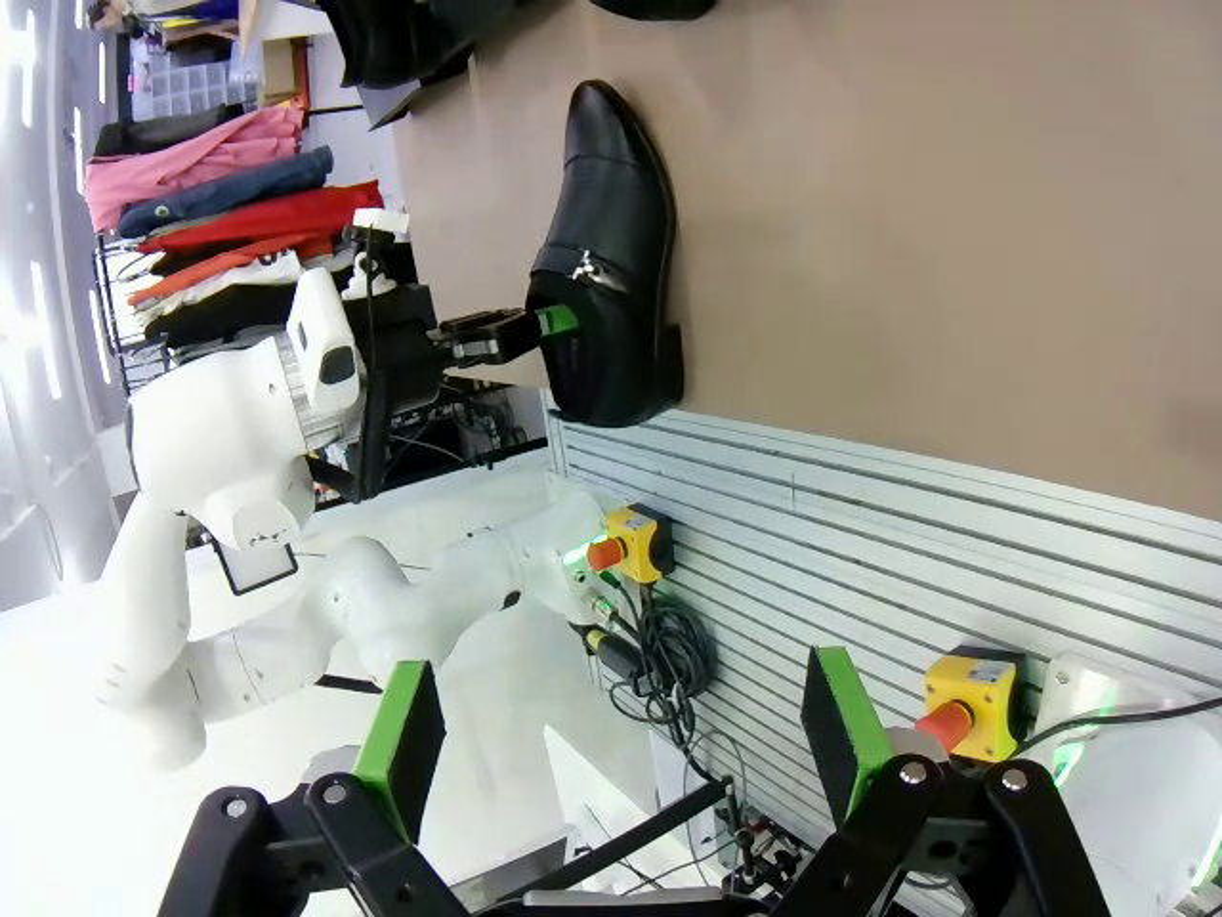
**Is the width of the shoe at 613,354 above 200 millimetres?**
No.

